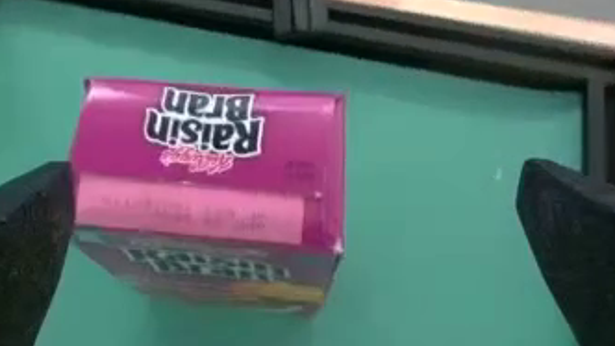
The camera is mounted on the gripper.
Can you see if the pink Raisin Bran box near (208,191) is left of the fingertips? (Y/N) Y
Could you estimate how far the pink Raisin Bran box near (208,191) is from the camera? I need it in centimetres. 14.1 centimeters
